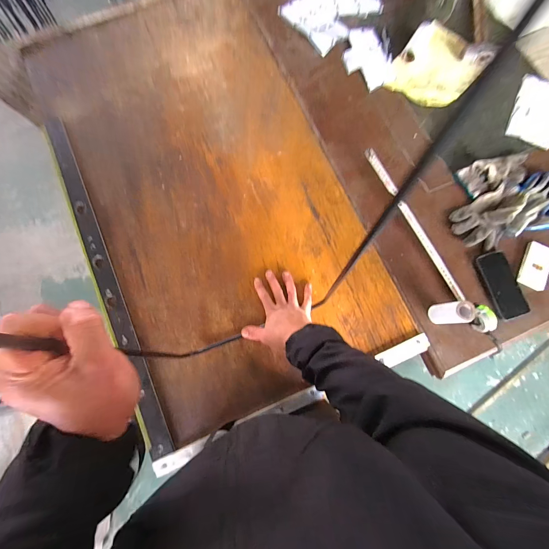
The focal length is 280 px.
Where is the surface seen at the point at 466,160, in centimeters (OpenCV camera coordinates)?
(49.3, -29.1, 72.3)

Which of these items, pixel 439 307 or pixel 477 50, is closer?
pixel 439 307

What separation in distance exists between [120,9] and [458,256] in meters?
1.180

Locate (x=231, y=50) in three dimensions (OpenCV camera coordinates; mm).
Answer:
(-122, -632, 797)

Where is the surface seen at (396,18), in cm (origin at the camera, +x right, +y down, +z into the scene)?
(36.1, -75.4, 83.3)

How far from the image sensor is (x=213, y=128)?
2.467ft

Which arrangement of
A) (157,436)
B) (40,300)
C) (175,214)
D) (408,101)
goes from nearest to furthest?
(157,436) < (175,214) < (408,101) < (40,300)

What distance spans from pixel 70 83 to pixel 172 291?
64.4 cm

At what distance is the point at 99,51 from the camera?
79.5 cm

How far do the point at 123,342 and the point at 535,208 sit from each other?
1017mm

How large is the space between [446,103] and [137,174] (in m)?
0.847

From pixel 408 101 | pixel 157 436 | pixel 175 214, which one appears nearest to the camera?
pixel 157 436

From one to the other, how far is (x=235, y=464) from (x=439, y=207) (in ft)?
2.315

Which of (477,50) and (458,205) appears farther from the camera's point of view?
(477,50)

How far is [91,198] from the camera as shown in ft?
2.288

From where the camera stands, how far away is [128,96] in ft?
2.510

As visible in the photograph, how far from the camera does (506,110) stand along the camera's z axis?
2.580ft

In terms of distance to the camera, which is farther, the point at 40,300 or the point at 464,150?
the point at 40,300

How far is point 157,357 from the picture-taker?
62.6 cm

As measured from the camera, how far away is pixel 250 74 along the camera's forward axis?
785 millimetres

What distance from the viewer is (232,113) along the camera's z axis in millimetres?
760

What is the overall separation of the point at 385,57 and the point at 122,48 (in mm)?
743

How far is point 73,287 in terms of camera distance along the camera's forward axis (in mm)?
1403
